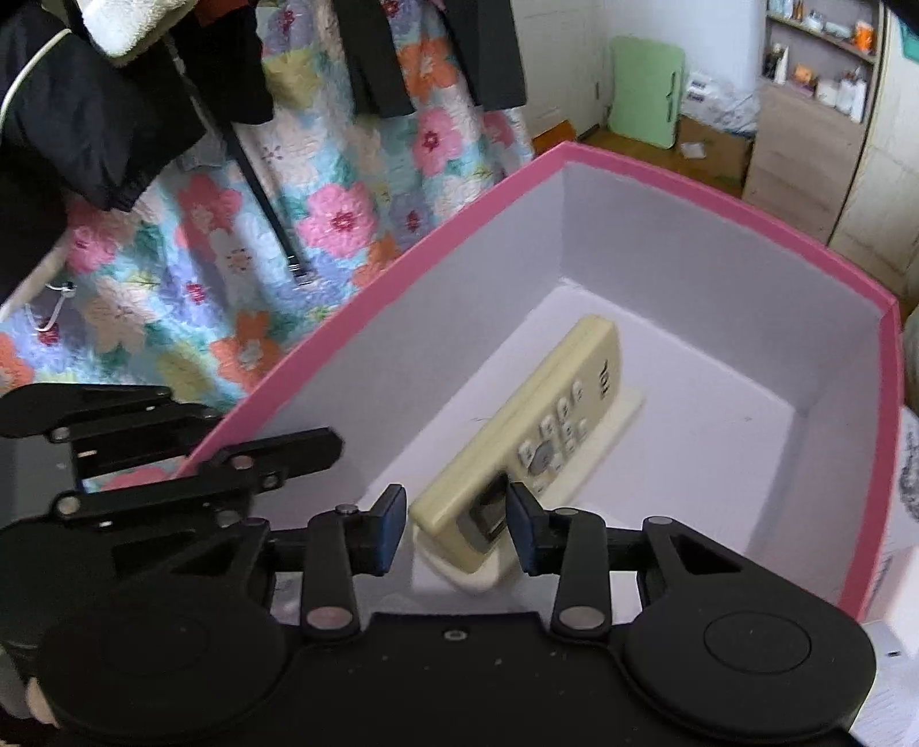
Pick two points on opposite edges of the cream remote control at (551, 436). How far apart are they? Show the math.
Physical span: about 13.4 cm
Endpoints: (433, 567), (620, 361)
Span in the image = sqrt((620 - 433)^2 + (567 - 361)^2) = 278 px
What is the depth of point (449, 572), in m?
0.190
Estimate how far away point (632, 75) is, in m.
1.555
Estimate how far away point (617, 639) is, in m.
0.053
